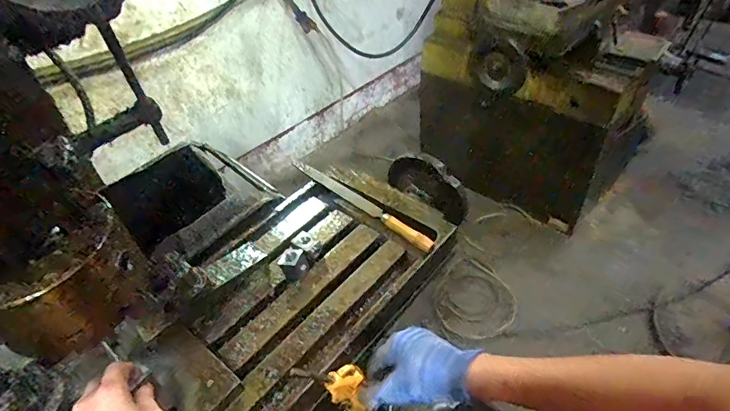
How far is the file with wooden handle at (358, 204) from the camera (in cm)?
65.1
